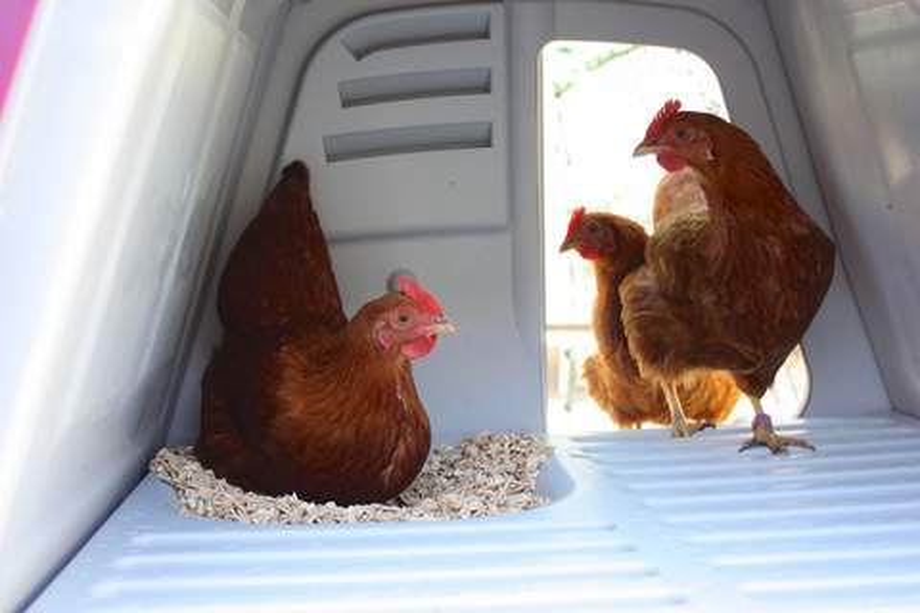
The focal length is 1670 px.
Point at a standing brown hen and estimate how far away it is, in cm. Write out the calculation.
Position in the image: (725, 265)
Endpoints: (713, 115), (748, 445)
Span in pixels = sqrt((748 - 713)**2 + (445 - 115)**2) = 332 px
Real span ~ 33.0 cm
Distance = focal length * real span / span in pixels = 1670 * 33.0 / 332 = 166.0 cm
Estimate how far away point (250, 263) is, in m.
1.610
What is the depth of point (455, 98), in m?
1.693
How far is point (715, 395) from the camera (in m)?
1.971
